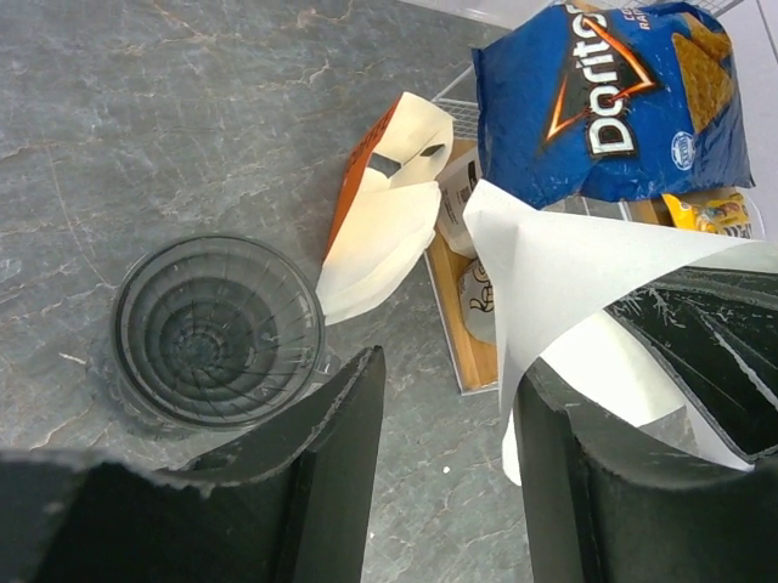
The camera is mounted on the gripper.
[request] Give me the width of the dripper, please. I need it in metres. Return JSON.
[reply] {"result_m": 0.104}
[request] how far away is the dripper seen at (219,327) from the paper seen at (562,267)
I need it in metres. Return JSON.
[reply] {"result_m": 0.265}
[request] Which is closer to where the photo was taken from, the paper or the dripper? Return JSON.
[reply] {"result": "paper"}
